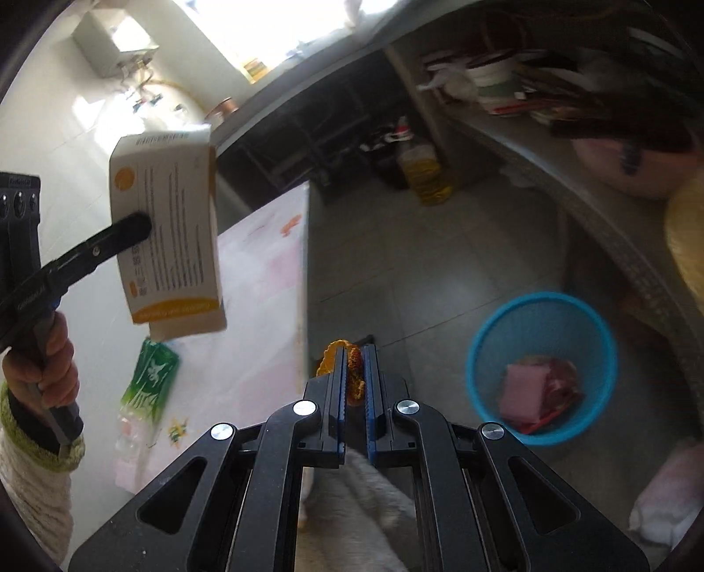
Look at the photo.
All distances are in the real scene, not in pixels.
(1) Any idea how far pixel (278, 369) is from pixel (257, 508)? A rough figure will do.
Solution: 9 in
(2) i need the depth for pixel (228, 115)
A rough figure will do.
Solution: 45 in
(3) Compare the depth of pixel (257, 508) and pixel (171, 218); which is closer to the camera?
Solution: pixel (257, 508)
(4) What's the distance from my viewpoint to pixel (501, 388)? A rough figure will do.
Solution: 18 in
